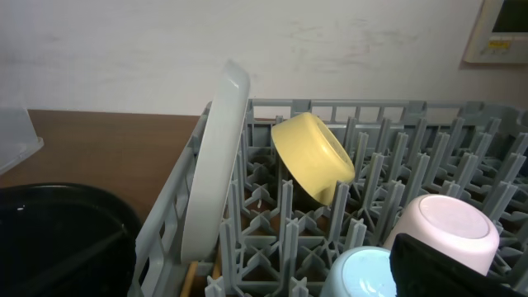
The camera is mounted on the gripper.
- Lateral offset, tool tip to the blue cup near column 363, row 276 (meters)? Answer in JSON. Use signs: + is right.
- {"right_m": 0.057}
- the plate near column 216, row 166 less than 0.1 m from the end effector fingertips
Answer in JSON.
- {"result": true}
- What's the distance from the claw tips to the pink cup near column 445, row 227 (meters)? Answer in JSON.
- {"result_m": 0.159}
- Does the yellow bowl near column 313, row 157 appear on the left or right relative to the tool tip? Answer in JSON.
- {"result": "right"}
- Tell me whether the jaws would still fall short of the yellow bowl near column 313, row 157 once pushed 0.14 m along their axis. Answer in JSON.
- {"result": true}
- How deep is the blue cup near column 363, row 276 relative to the fingertips, in the gripper's pointing direction (meters)? Answer in JSON.
- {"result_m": 0.035}
